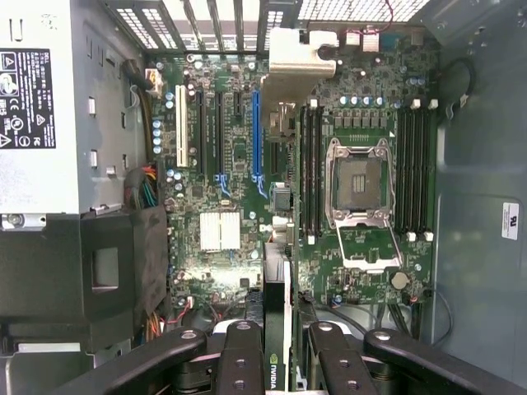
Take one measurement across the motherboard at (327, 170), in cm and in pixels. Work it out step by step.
Real size ≈ 31.2 cm
Endpoints: (159, 173), (434, 169)
Size in pixels = sqrt((434 - 159)^2 + (173 - 169)^2) = 275 px
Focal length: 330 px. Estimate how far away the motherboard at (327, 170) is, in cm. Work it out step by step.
Depth = focal length * real size / size in pixels = 330 * 31.2 / 275 = 37.4 cm
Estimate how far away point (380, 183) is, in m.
0.372
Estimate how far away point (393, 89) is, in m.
0.366
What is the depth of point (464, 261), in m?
0.329
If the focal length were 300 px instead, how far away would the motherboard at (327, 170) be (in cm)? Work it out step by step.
Depth = focal length * real size / size in pixels = 300 * 31.2 / 275 = 34.0 cm
